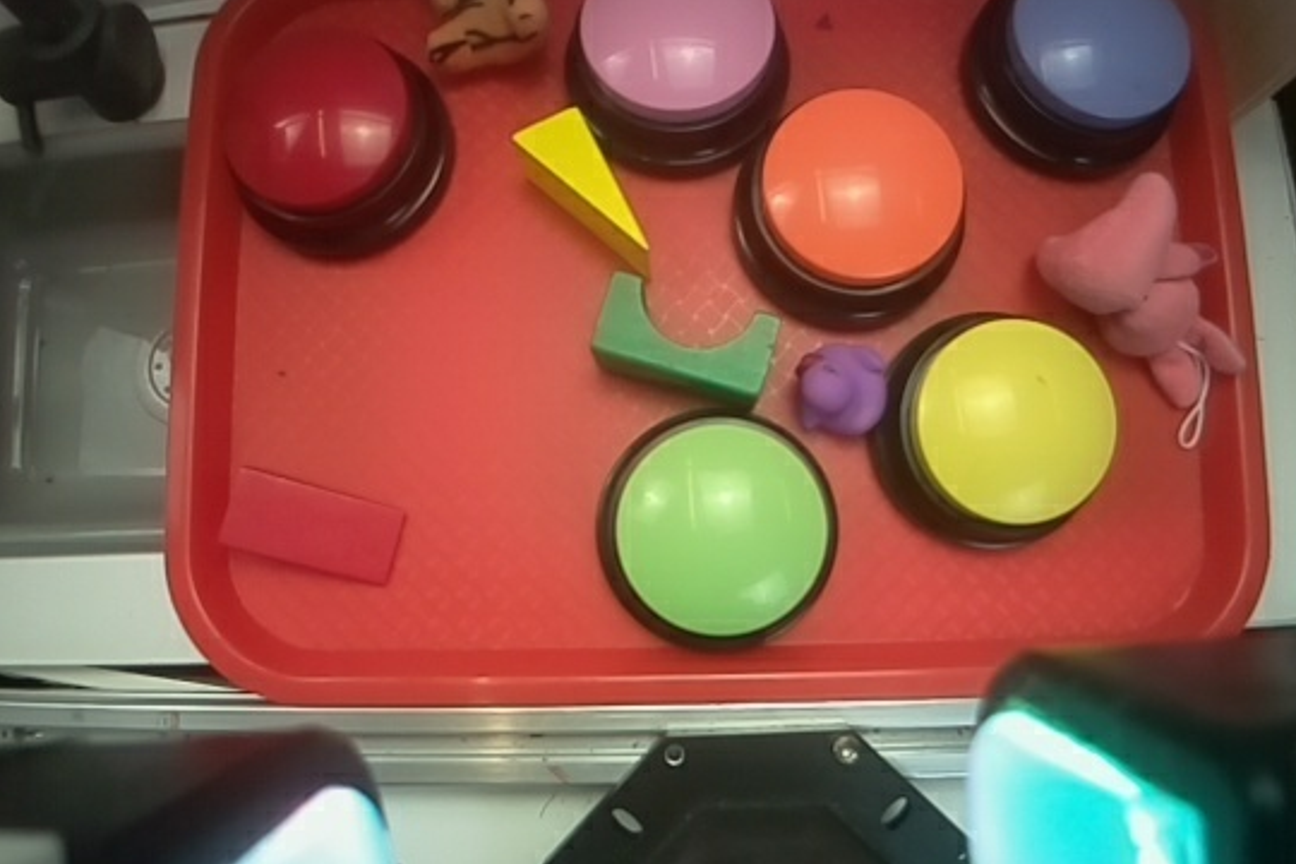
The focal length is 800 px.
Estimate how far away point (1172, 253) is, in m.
0.263
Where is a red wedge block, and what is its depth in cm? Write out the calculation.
Position in the image: (315, 526)
Opposite edges: (229, 506), (396, 550)
Apparent span = sqrt((396 - 229)**2 + (550 - 506)**2) = 173 px
Real span ~ 6.2 cm
Depth = focal length * real span / apparent span = 800 * 6.2 / 173 = 28.7 cm
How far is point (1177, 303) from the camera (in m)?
0.270
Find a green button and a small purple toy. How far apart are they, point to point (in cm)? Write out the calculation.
Green button: pixel (716, 526), depth ~ 25.9 cm
Small purple toy: pixel (843, 385), depth ~ 27.0 cm
Difference across the image ~ 6.5 cm
Depth difference = 27.0 - 25.9 = 1.1 cm
Total distance = sqrt(difference across the image**2 + depth difference**2) = sqrt(6.5**2 + 1.1**2) = 6.6 cm
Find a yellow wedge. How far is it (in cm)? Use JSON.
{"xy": [586, 176], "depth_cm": 27.2}
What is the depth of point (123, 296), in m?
0.303
